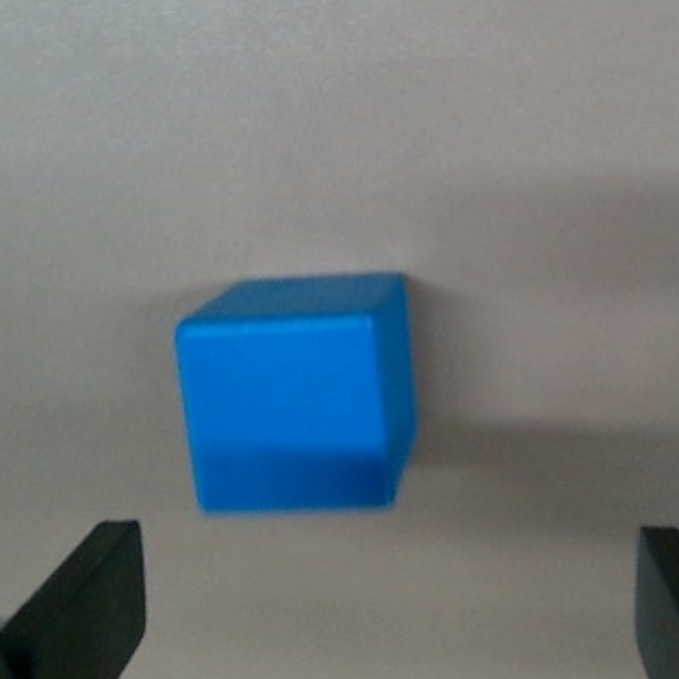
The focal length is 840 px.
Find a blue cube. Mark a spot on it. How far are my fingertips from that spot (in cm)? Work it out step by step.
Where the fingertips would meet: at (399, 547), depth: about 16.4 cm
Blue cube: at (298, 391), depth: about 20.4 cm
Ahead = object depth - fingertip depth = 20.4 - 16.4 = 4.0 cm
Right of the fingertips: about -2.7 cm
Down from the fingertips: about -2.3 cm
Total distance = sqrt(ahead^2 + right^2 + down^2) = sqrt(4.0^2 + (-2.7)^2 + (-2.3)^2) = 5.3 cm
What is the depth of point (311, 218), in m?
0.241
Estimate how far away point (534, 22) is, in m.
0.228
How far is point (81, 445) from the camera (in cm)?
25.9
